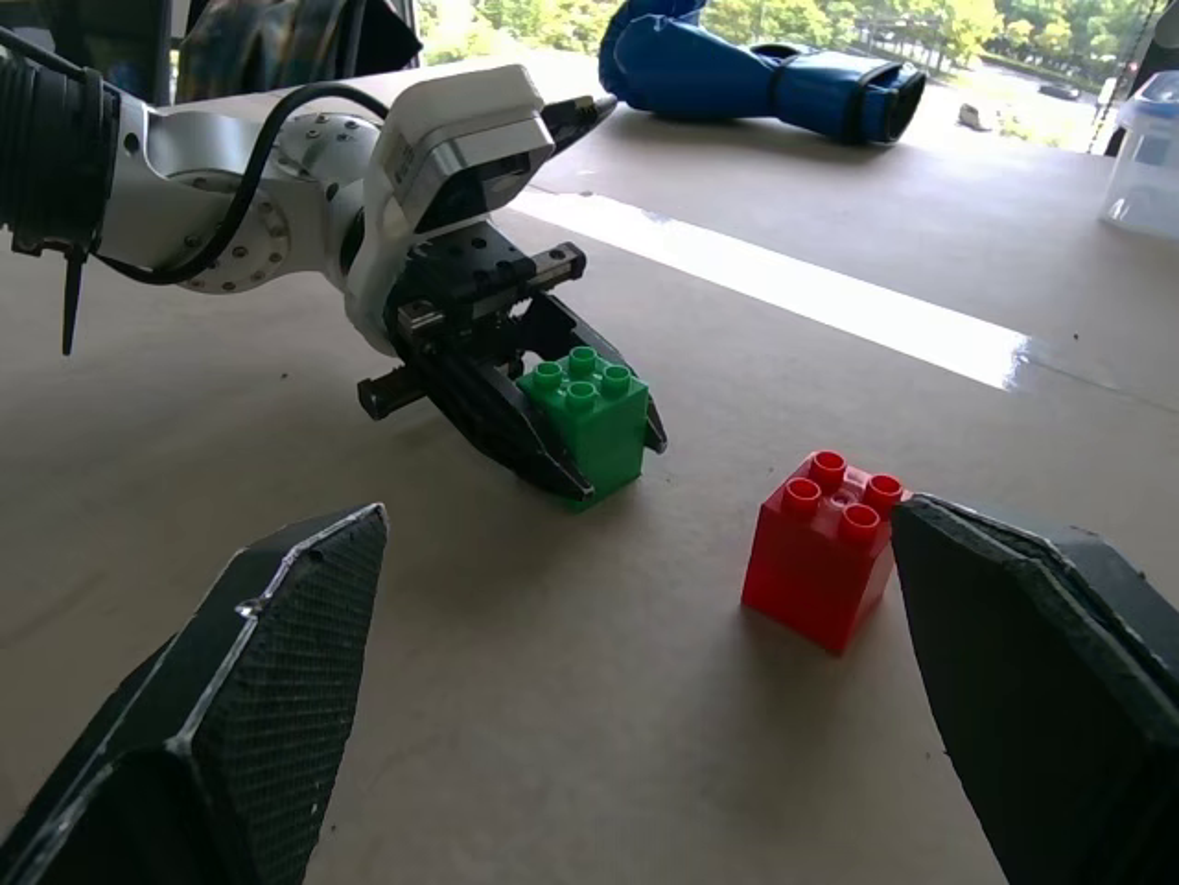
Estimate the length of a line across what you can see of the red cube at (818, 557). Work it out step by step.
Actual size ~ 5.0 cm
Edges: (789, 628), (856, 468)
Size in pixels = sqrt((856 - 789)**2 + (628 - 468)**2) = 173 px
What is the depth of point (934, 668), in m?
0.089
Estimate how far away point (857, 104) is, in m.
0.594
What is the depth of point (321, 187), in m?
0.289
